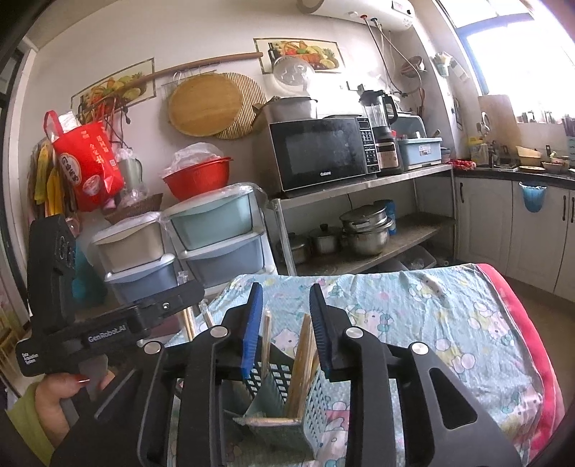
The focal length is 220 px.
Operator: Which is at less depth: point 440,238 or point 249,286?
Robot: The nearer to the camera, of point 440,238 and point 249,286, is point 249,286.
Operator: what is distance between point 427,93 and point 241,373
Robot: In the real scene, point 427,93 and point 241,373 are separated by 74.7 inches, point to point.
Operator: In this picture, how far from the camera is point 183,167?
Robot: The camera is separated from point 183,167 by 29.1 inches.
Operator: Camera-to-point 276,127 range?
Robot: Point 276,127 is at a depth of 28.0 inches.
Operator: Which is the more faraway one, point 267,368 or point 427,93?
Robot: As for point 267,368 and point 427,93, the farther away is point 427,93.
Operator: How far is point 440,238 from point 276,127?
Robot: Point 440,238 and point 276,127 sit about 49.3 inches from each other.
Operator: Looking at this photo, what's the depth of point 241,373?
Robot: Point 241,373 has a depth from the camera of 2.7 inches.
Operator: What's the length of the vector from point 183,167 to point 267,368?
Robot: Going straight from point 183,167 to point 267,368 covers 29.9 inches.
